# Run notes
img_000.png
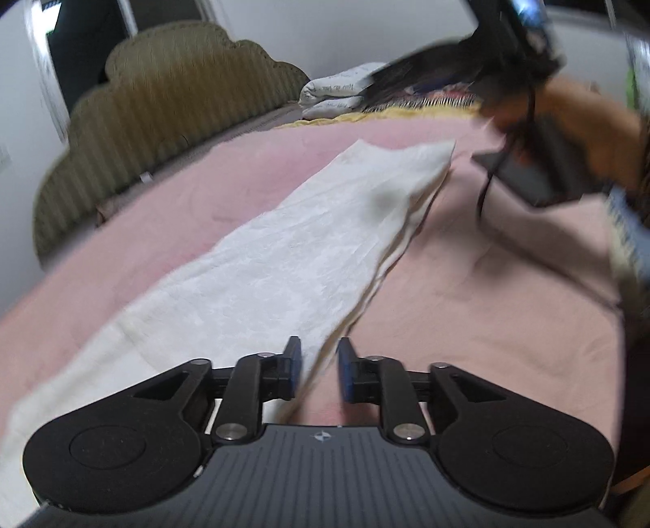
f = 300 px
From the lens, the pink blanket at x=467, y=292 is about 17.9 centimeters away.
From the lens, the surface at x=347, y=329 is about 18.3 centimeters away.
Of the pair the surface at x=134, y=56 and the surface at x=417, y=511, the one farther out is the surface at x=134, y=56.
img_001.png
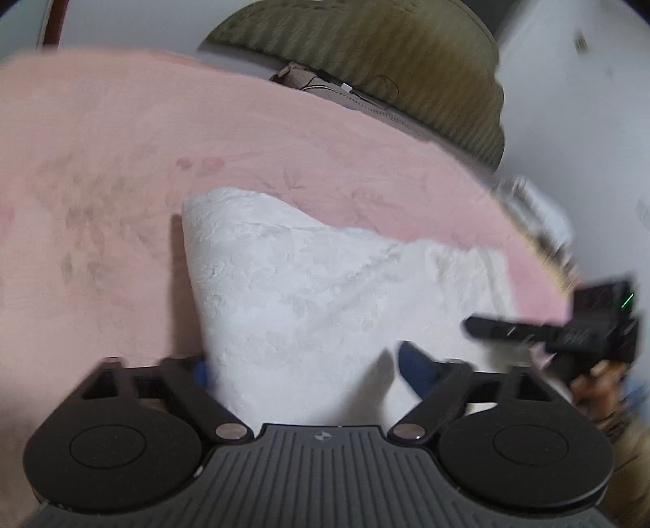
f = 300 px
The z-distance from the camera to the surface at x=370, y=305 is 16.1 centimeters.
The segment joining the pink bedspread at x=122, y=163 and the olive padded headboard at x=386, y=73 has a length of 139.7 centimeters.
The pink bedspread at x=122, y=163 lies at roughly 18.1 centimeters from the camera.
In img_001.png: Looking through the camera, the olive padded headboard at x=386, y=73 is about 118.1 centimeters away.
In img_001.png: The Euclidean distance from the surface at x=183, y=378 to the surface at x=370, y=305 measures 10.5 centimeters.
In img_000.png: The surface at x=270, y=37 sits 146.2 centimeters from the camera.
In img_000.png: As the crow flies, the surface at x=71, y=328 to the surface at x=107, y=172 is 116.2 centimeters.
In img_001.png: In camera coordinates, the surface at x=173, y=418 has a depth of 6.2 centimeters.
